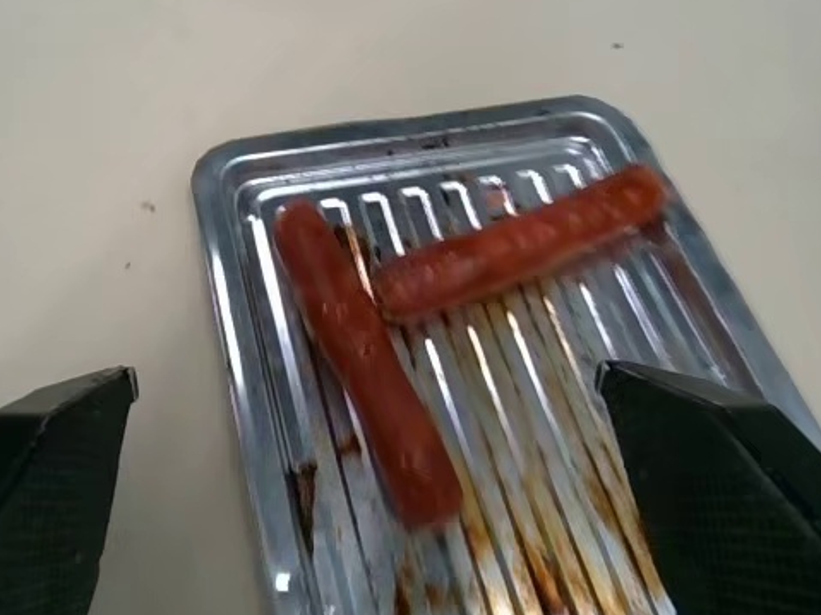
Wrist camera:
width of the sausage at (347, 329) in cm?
1.4 centimeters
